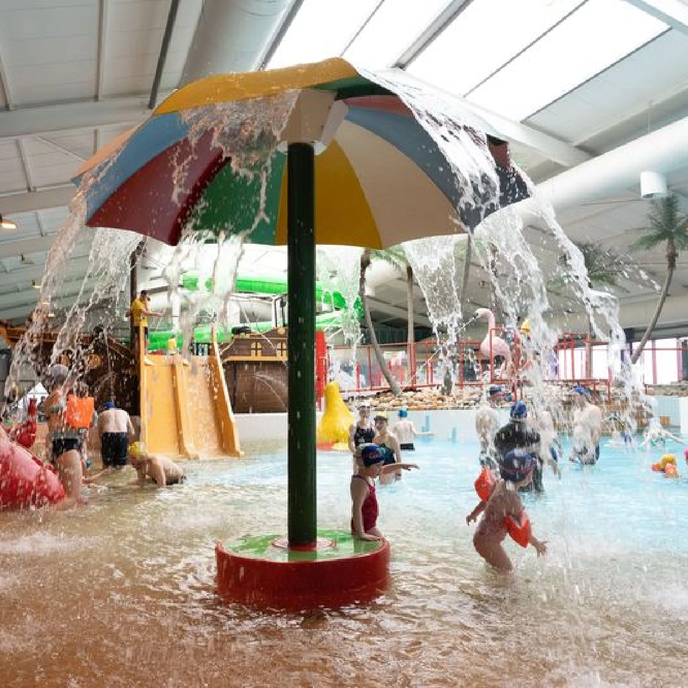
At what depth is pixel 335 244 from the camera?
517 centimetres

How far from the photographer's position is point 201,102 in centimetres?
316

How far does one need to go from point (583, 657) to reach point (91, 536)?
12.5 ft

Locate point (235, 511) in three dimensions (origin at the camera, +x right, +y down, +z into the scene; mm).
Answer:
(-1003, 1543, 6352)

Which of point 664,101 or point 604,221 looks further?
point 604,221

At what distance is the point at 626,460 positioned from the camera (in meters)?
10.6

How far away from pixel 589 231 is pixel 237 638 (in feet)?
65.5

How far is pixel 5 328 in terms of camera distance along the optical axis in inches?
829

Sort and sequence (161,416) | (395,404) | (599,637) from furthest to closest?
(395,404), (161,416), (599,637)

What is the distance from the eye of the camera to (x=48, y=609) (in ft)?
10.8

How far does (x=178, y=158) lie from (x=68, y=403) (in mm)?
4425

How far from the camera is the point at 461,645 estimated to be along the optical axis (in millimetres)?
2793

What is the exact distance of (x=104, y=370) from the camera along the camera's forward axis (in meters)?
14.3

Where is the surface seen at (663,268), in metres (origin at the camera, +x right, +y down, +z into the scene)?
(10.86, -2.58, 23.41)

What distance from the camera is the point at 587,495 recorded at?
720 cm

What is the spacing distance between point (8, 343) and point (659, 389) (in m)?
21.2

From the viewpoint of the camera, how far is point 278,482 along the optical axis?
8359 mm

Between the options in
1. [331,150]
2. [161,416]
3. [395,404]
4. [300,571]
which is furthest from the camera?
[395,404]

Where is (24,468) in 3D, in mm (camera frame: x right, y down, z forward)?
(-2960, 1152, 6383)

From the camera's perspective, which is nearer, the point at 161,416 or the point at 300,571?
the point at 300,571

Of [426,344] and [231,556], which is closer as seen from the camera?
[231,556]

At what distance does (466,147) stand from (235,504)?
173 inches

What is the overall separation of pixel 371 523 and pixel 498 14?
31.2 ft
